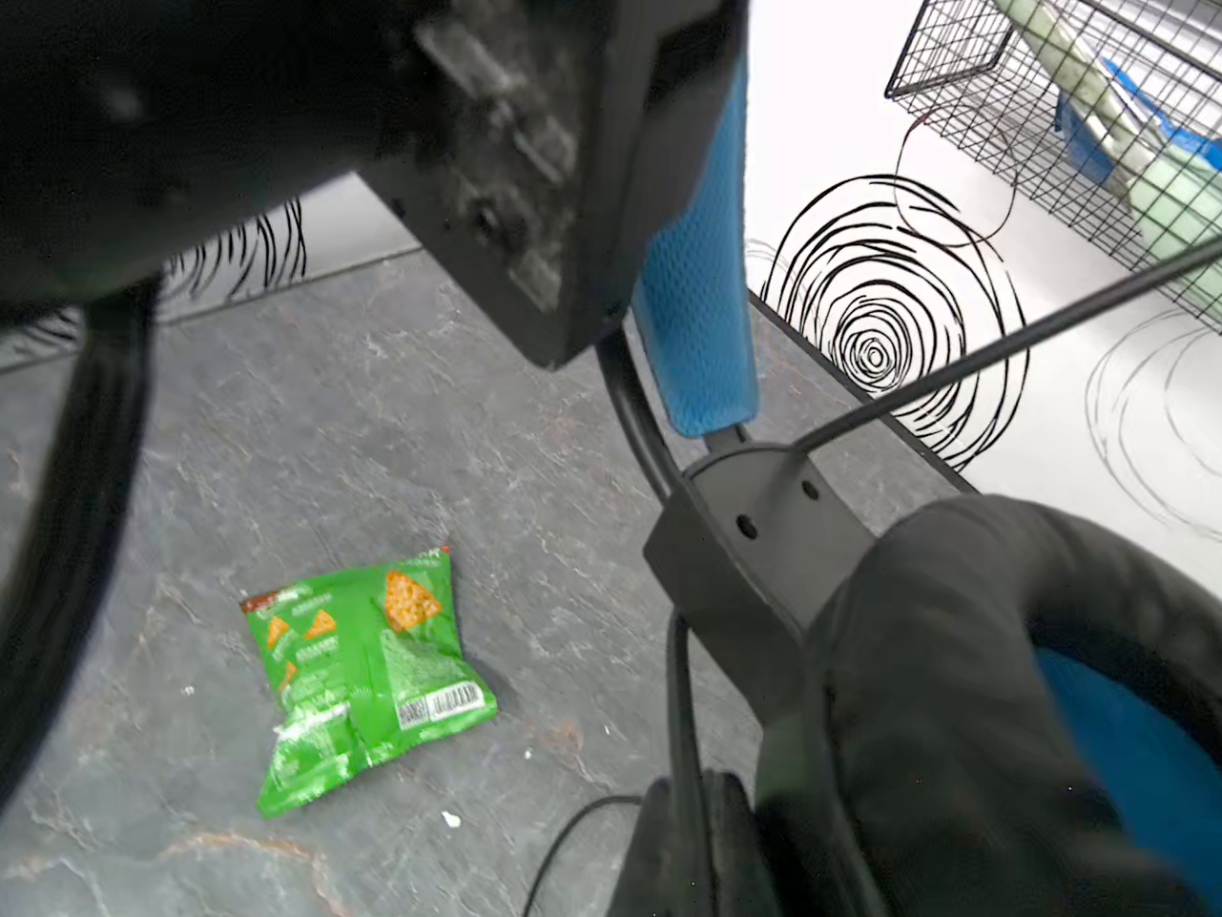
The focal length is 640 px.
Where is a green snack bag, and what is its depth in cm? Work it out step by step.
Position in the image: (369, 676)
Edges: (320, 576), (380, 763)
Size in pixels = sqrt((380 - 320)^2 + (763 - 576)^2) = 196 px
Actual size ≈ 11.8 cm
Depth = focal length * actual size / size in pixels = 640 * 11.8 / 196 = 38.5 cm
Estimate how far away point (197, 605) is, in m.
0.427
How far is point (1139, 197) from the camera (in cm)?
33.0
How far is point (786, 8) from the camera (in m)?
0.645
